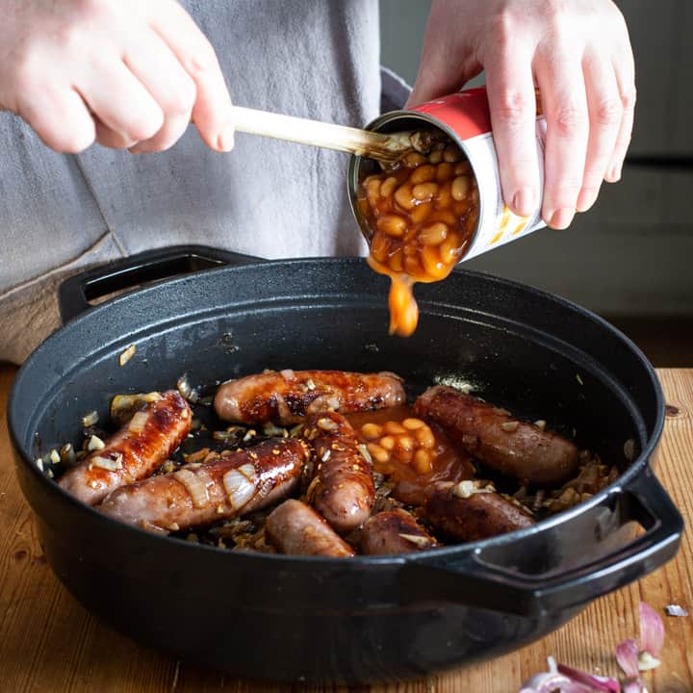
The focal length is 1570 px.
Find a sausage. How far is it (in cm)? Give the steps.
Position in the image: (211, 488)
Edge pixels: (101, 511), (307, 457)
Size in the image = sqrt((307 - 101)^2 + (511 - 457)^2) = 213 px
Actual size: about 10.5 cm
Depth = focal length * actual size / size in the image = 1570 * 10.5 / 213 = 77.4 cm
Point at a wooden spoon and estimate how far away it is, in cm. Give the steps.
Position in the image: (329, 135)
Edge pixels: (233, 115), (425, 150)
Size in the image = sqrt((425 - 233)^2 + (150 - 115)^2) = 195 px
Actual size: about 9.3 cm
Depth = focal length * actual size / size in the image = 1570 * 9.3 / 195 = 74.9 cm
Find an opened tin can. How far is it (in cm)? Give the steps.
Position in the image: (478, 153)
Edge pixels: (388, 113), (544, 224)
Size in the image = sqrt((544 - 388)^2 + (224 - 113)^2) = 191 px
Actual size: about 9.1 cm
Depth = focal length * actual size / size in the image = 1570 * 9.1 / 191 = 74.8 cm
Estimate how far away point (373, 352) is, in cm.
92.7
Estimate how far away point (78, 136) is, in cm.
67.8
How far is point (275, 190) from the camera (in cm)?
100.8
